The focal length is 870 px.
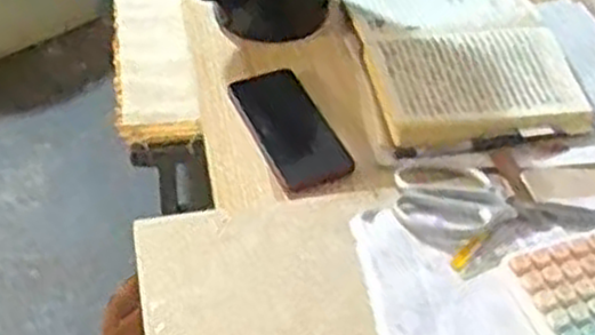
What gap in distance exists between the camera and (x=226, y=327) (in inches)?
29.35

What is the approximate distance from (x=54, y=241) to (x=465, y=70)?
3.539 feet

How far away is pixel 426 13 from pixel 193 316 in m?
0.51

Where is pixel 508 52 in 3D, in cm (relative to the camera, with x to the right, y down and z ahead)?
(22.6, -12.5, 95.9)

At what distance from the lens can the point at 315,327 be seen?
748 millimetres

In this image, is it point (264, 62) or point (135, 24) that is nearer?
point (264, 62)

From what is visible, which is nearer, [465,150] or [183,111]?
[465,150]

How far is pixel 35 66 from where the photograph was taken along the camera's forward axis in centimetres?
217.6

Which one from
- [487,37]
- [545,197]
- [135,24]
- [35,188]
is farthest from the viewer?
[35,188]

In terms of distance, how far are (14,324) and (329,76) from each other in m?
0.93

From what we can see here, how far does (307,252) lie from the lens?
0.79 metres

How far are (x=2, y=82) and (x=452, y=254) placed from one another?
1657 millimetres

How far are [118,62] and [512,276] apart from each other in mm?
871

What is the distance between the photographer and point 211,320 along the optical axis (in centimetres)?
74.8

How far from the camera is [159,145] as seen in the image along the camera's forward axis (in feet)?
4.38

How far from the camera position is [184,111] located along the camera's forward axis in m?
1.35

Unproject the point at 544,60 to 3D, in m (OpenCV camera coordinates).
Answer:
(0.261, -0.115, 0.952)

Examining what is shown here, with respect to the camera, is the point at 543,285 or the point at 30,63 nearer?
the point at 543,285

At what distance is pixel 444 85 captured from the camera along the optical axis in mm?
929

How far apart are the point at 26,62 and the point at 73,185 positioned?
20.23 inches

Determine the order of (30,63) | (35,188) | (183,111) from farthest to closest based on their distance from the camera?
(30,63) > (35,188) > (183,111)

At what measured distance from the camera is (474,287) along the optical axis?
773mm

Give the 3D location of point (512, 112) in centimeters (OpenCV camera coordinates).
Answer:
(21.7, -5.6, 90.7)
